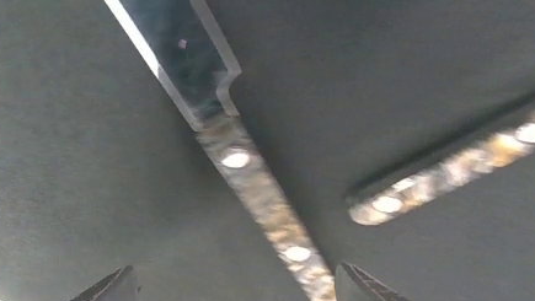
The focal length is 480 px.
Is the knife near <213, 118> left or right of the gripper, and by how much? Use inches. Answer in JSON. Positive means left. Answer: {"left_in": 0.2}
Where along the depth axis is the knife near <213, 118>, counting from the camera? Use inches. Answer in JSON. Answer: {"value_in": 5.2}
